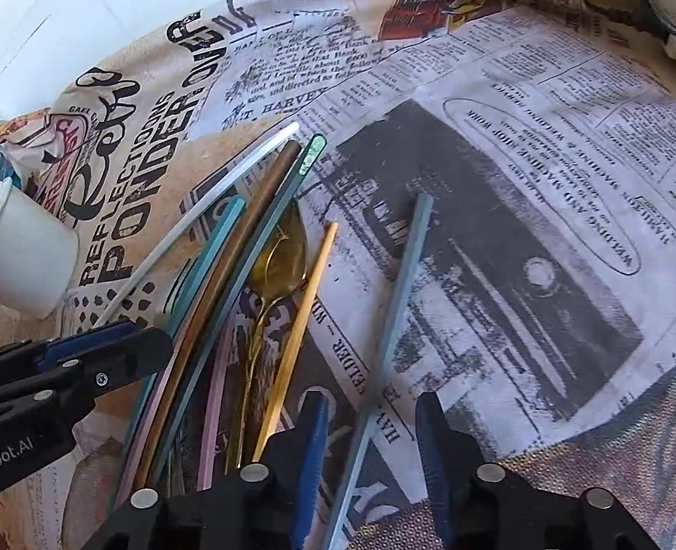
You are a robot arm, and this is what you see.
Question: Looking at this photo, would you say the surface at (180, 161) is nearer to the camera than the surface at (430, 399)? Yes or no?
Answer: No.

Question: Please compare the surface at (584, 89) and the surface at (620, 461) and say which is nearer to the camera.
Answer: The surface at (620, 461).

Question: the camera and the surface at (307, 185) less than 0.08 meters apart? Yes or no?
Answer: No.

